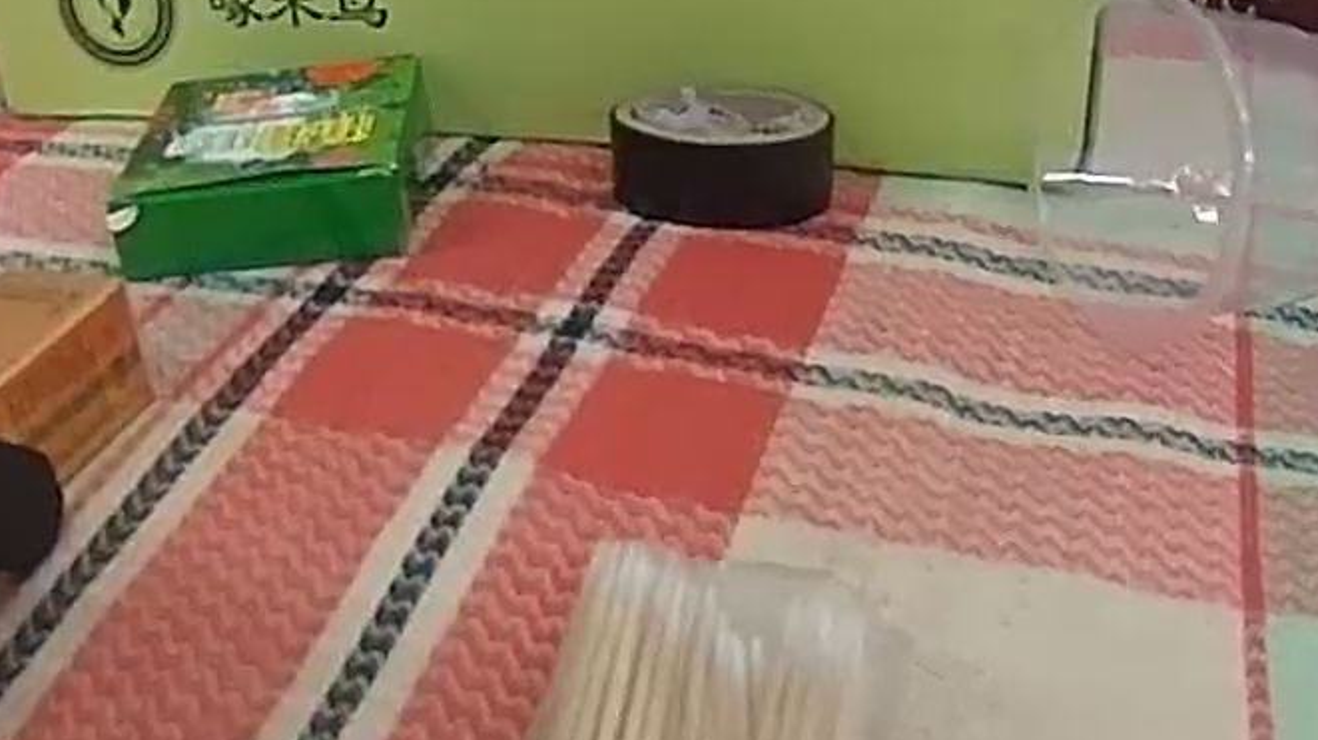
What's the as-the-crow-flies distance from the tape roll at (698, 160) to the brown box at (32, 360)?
It's about 13.5 cm.
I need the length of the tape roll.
Maybe 4.4 cm.
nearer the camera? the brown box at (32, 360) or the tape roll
The brown box.
